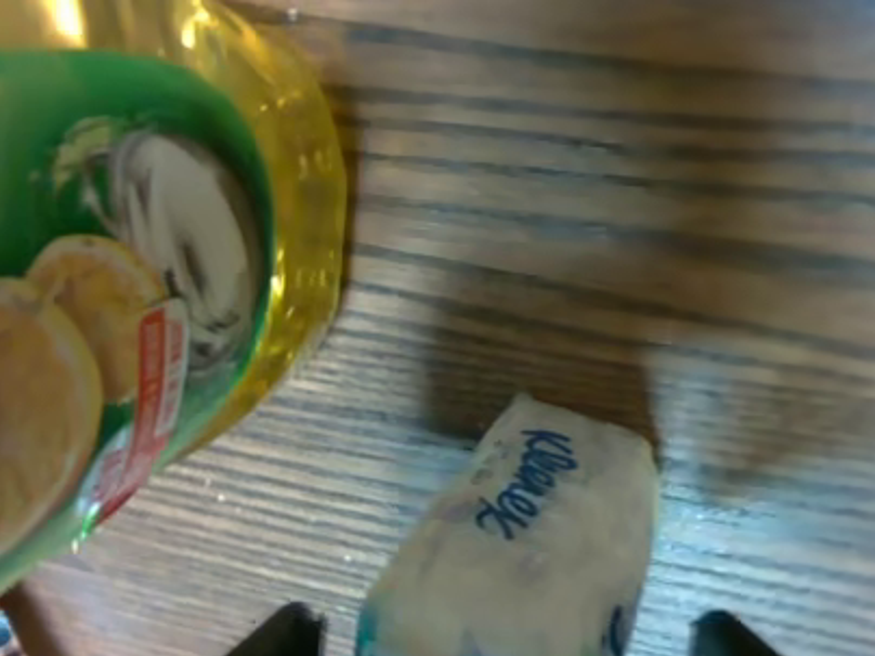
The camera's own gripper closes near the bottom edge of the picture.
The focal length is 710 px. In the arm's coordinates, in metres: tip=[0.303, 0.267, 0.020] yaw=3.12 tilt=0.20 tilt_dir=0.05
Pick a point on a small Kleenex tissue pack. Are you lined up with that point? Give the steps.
Small Kleenex tissue pack: at (538, 520)
Going straight down, the gripper lands at: (557, 526)
Error right in the image ~ 0.002 m
Error up in the image ~ 0.021 m
Image right, in the arm's axes = (cos(yaw), sin(yaw)) = (cos(3.12), sin(3.12)) = (-1.000, 0.022)
Image up, in the arm's axes = (-sin(yaw), cos(yaw)) = (-0.022, -1.000)
Move = error right * image right + error up * image up = 0.002 * (-1.000, 0.022) + 0.021 * (-0.022, -1.000) = (-0.002, -0.021) m
Goal = tip + move = (0.303, 0.267) + (-0.002, -0.021) = (0.301, 0.246) m
Length of the move = sqrt((-0.002)**2 + (-0.021)**2) = 0.021 m
Lined up (within 0.02 m)? 0.021 >= 0.02, so no
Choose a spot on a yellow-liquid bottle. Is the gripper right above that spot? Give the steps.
Yellow-liquid bottle: at (35, 282)
Going straight down, the gripper lands at: (557, 526)
Error right in the image ~ -0.034 m
Error up in the image ~ 0.055 m
Image right, in the arm's axes = (cos(yaw), sin(yaw)) = (cos(3.12), sin(3.12)) = (-1.000, 0.022)
Image up, in the arm's axes = (-sin(yaw), cos(yaw)) = (-0.022, -1.000)
Move = error right * image right + error up * image up = -0.034 * (-1.000, 0.022) + 0.055 * (-0.022, -1.000) = (0.033, -0.056) m
Goal = tip + move = (0.303, 0.267) + (0.033, -0.056) = (0.336, 0.211) m
Length of the move = sqrt(0.033**2 + (-0.056)**2) = 0.065 m
Lined up (within 0.02 m)? 0.065 >= 0.02, so no
